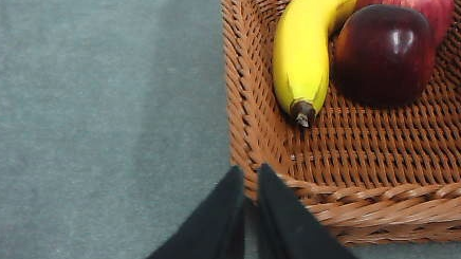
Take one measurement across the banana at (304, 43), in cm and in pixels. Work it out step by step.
Physical size ≈ 3.8 cm
Opposite edges: (275, 33), (328, 51)
Size in pixels = √((328 - 275)² + (51 - 33)²) = 56 px
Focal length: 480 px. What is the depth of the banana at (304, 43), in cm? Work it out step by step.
Depth = focal length × physical size / size in pixels = 480 × 3.8 / 56 = 32.6 cm
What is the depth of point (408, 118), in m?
0.308
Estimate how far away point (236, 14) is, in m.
0.313
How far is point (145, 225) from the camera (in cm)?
24.8
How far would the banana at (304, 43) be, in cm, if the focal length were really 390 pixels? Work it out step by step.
Depth = focal length × physical size / size in pixels = 390 × 3.8 / 56 = 26.5 cm
